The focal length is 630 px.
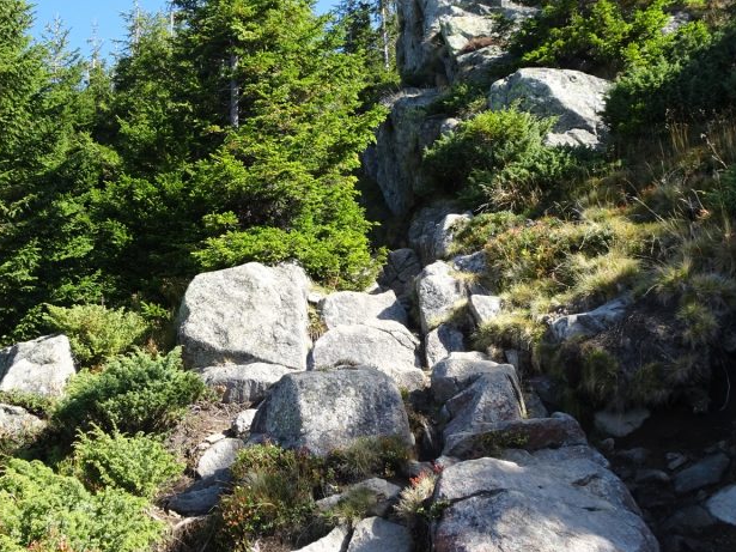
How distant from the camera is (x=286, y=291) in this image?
39.2ft

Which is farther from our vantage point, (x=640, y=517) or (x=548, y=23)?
(x=548, y=23)

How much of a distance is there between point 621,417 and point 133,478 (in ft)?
20.4

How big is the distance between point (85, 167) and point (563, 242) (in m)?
12.4

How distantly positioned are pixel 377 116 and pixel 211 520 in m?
10.3

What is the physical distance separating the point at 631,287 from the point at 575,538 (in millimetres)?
4727

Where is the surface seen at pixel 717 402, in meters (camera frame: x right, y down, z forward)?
(4.21, 1.53, 8.04)

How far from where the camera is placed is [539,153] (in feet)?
47.0

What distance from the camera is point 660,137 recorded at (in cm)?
1372

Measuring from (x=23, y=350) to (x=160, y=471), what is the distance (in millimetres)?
4889

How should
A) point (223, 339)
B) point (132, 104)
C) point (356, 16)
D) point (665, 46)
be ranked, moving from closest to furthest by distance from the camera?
1. point (223, 339)
2. point (665, 46)
3. point (132, 104)
4. point (356, 16)

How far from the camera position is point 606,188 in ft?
42.3

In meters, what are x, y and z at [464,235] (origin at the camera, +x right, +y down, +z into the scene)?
(2.06, -0.89, 13.82)

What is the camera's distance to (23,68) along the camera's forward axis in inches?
645

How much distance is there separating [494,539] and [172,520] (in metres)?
4.03

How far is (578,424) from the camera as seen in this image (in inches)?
318

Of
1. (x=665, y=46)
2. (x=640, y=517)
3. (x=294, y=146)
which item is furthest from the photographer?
(x=665, y=46)

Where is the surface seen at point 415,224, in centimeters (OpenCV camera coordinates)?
(123, -137, 1682)

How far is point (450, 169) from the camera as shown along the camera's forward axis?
1630 centimetres

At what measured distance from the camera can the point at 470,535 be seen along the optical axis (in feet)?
19.7

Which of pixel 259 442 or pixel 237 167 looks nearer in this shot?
pixel 259 442

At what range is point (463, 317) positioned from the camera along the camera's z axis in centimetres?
1157

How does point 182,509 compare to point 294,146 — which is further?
point 294,146
